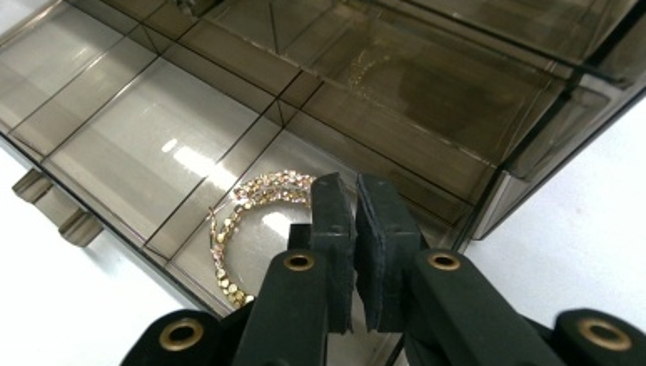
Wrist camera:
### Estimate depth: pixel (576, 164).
5.4 inches

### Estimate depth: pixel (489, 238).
4.9 inches

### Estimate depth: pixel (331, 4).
3.3 inches

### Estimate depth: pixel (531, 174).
3.3 inches

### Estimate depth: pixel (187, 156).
5.5 inches

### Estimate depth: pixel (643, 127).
5.7 inches

